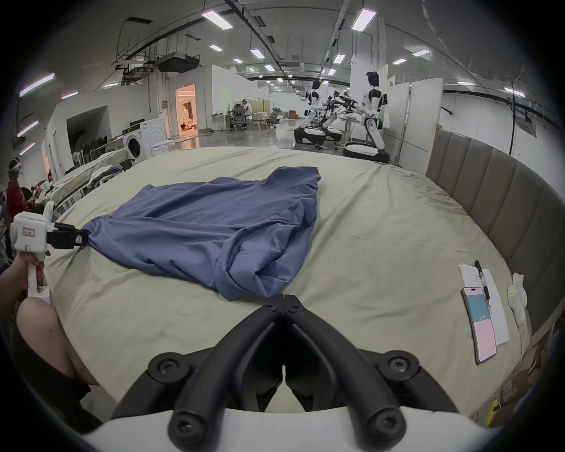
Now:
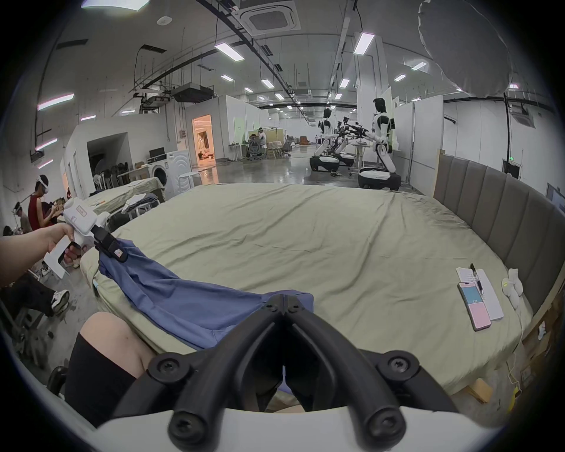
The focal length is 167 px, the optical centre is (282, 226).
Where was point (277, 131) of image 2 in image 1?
[264, 103]
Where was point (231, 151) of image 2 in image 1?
[214, 121]
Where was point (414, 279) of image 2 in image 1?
[402, 276]
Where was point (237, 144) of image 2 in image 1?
[221, 115]
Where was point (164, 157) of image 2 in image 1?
[138, 127]
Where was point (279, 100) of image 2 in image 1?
[270, 72]
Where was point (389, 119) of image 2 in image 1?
[381, 93]
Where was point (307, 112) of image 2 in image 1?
[298, 86]
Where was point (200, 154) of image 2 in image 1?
[183, 125]
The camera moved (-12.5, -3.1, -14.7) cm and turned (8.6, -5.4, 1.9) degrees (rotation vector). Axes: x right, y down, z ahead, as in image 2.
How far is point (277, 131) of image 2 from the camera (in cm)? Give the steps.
In image 1: (264, 103)
Lens distortion: too large to triangulate
Depth ≈ 711.4 cm
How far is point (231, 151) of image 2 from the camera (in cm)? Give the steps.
In image 1: (214, 121)
Lens distortion: too large to triangulate
Depth ≈ 691.1 cm
